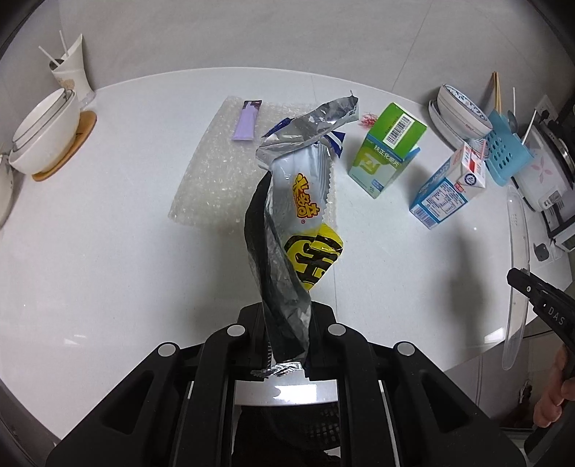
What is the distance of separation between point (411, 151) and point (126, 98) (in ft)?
1.658

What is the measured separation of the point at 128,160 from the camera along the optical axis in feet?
0.791

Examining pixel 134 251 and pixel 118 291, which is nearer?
pixel 118 291

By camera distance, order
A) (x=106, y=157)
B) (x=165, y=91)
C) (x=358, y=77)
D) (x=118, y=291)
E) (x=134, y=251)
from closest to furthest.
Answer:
(x=118, y=291), (x=134, y=251), (x=106, y=157), (x=165, y=91), (x=358, y=77)

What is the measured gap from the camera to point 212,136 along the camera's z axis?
0.888 feet

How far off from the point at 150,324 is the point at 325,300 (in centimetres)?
17.0

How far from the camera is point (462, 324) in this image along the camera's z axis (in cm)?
20.9

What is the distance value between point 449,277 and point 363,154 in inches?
7.53

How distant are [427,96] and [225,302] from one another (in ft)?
1.989

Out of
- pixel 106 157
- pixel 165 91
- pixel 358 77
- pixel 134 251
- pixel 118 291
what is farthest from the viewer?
pixel 358 77

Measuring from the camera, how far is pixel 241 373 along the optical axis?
6.3cm

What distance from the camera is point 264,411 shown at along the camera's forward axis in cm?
15.7

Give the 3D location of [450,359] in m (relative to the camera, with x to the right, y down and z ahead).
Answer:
(0.200, 0.153, 0.188)

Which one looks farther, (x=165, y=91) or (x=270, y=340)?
(x=165, y=91)

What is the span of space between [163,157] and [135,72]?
34.1 cm

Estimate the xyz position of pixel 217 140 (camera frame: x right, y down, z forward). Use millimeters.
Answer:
(-91, -122, 268)

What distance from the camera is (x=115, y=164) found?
0.236 metres

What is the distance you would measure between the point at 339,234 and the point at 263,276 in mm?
173

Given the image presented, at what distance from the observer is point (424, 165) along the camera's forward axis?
1.029 feet

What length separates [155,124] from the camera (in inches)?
10.82

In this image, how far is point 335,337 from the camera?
7.1 centimetres

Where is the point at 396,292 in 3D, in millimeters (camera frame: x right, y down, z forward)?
(118, 63, 216)
